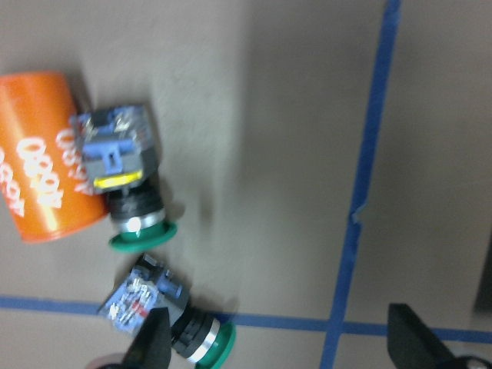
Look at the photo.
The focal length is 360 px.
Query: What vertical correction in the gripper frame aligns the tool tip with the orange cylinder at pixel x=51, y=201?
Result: 0.047 m up
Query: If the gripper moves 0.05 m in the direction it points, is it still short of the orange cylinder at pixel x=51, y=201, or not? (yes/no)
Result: no
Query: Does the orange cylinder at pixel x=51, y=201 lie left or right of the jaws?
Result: left
